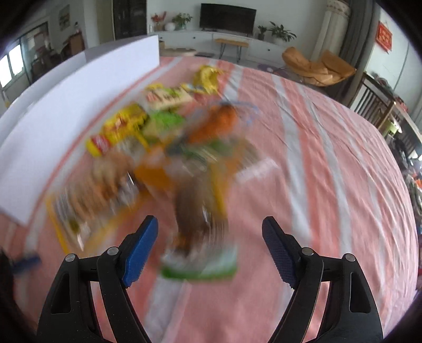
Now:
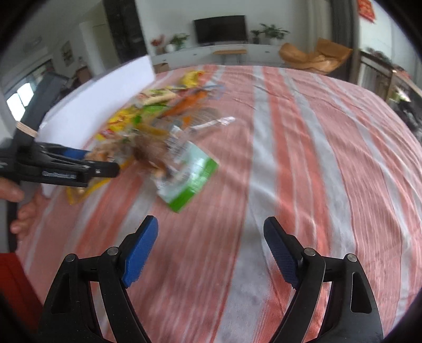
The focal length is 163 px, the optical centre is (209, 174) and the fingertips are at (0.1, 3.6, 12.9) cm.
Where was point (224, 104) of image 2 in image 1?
[255, 132]
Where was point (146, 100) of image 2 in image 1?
[159, 104]
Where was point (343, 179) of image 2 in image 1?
[353, 243]
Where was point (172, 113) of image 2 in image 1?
[201, 139]
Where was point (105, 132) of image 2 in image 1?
[99, 140]
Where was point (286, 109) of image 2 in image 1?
[315, 152]
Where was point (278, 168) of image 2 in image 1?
[310, 234]
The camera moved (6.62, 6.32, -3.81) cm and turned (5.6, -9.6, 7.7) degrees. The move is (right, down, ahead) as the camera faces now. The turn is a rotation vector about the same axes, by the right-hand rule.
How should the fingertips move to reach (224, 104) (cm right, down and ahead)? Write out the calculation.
Same point in image 1: (255, 132)
Lens distortion: small
Corrected for the turn = (255, 132) rotated by (-5.6, 9.6, -7.7) degrees = (279, 139)
Parallax in x = 279 - 224 = 55 px
Pixels from centre = 279 - 209 = 70 px
Depth = (focal length * move right - pixels from centre * move ahead) / parallax = (163 * 6.62 - 70 * (-3.81)) / 55 = (1079.06 - (-266.7)) / 55 = 1345.76 / 55 = 24.5 cm
Right of the camera ≈ 2.5 cm
Down from the camera ≈ -11.2 cm
Offset = (right, down, depth) - fingertips = (2.5, -11.2, 24.5) - (0.1, 3.6, 12.9) = (2.4, -14.8, 11.6) cm
Would the fingertips close on that exact spot? no
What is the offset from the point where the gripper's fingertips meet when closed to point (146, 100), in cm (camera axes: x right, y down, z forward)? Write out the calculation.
Same point in image 1: (159, 104)
Lens distortion: too large to triangulate
Depth by eye ≈ 24.2 cm
Right of the camera ≈ -10.6 cm
Down from the camera ≈ -12.6 cm
Offset = (right, down, depth) - fingertips = (-10.6, -12.6, 24.2) - (0.1, 3.6, 12.9) = (-10.7, -16.2, 11.3) cm
Would the fingertips close on that exact spot? no
